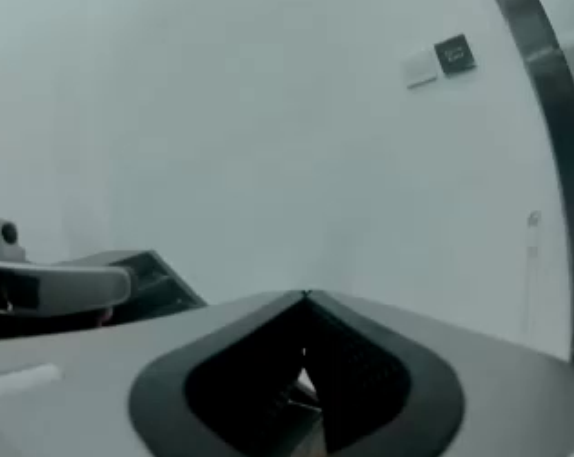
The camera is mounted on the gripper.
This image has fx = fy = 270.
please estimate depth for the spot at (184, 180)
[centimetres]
Roughly 131.2 cm.
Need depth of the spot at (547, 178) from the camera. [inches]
Roughly 20.3 in.
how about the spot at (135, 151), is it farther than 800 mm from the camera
Yes.
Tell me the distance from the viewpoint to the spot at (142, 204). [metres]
Roughly 1.629 m.
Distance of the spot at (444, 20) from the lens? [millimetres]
Roughly 524 mm.
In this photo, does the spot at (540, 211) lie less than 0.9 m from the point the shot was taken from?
Yes.
